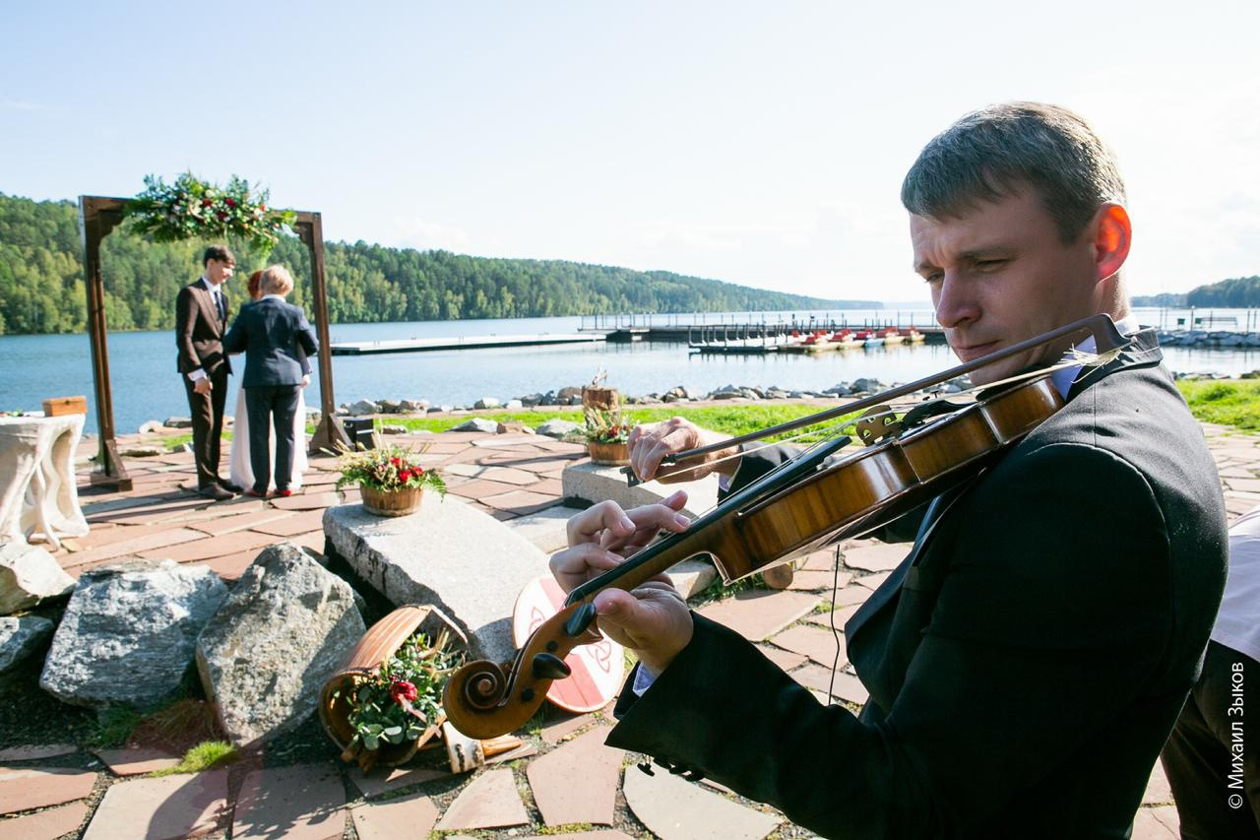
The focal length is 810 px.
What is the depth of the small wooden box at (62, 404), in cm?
615.2
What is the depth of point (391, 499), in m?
4.551
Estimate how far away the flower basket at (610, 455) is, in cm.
594.1
